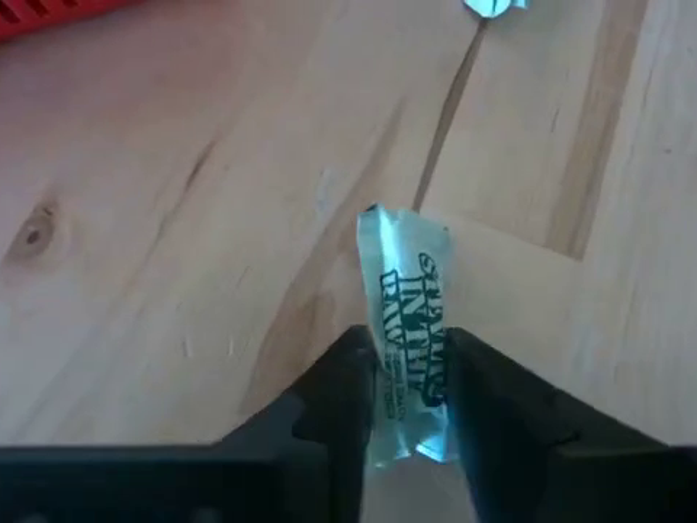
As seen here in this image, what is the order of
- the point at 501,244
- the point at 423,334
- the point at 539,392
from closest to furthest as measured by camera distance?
the point at 539,392 < the point at 423,334 < the point at 501,244

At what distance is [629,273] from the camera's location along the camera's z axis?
113 mm

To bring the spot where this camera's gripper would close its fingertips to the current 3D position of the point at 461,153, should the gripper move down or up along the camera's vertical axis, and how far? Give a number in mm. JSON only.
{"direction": "up", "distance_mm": 48}

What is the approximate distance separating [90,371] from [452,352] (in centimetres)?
7.7

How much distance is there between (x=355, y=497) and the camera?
77mm

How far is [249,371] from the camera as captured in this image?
4.07 inches

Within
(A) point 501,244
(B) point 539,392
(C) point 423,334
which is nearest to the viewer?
(B) point 539,392

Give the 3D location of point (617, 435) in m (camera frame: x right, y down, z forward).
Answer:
(0.035, 0.022, 0.059)

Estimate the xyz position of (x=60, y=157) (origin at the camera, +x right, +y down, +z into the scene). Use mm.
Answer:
(-68, -25, 113)

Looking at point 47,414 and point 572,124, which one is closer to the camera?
point 47,414

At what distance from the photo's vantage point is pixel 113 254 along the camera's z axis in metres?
0.108

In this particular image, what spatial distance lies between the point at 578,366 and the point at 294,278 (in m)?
0.069

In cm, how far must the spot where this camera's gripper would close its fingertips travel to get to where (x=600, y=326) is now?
4.6

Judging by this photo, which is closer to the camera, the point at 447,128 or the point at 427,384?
the point at 427,384

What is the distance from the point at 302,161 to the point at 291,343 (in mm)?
44

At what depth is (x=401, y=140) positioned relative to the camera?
0.118 metres

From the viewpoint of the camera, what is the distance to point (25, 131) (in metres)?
0.114

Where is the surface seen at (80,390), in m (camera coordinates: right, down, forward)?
(-0.057, 0.027, 0.101)

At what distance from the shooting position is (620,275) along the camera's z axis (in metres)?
0.112

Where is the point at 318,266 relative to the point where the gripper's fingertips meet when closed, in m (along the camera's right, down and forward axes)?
(-0.021, -0.019, 0.001)

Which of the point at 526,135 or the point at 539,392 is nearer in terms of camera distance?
the point at 539,392

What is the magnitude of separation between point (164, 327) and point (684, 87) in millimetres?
149

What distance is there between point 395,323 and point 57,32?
0.112m

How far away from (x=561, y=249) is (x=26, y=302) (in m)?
0.124

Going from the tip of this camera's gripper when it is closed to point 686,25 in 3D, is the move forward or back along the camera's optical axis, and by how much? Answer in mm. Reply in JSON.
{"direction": "forward", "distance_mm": 23}

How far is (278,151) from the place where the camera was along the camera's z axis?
11.6cm

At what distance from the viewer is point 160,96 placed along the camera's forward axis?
11.8cm
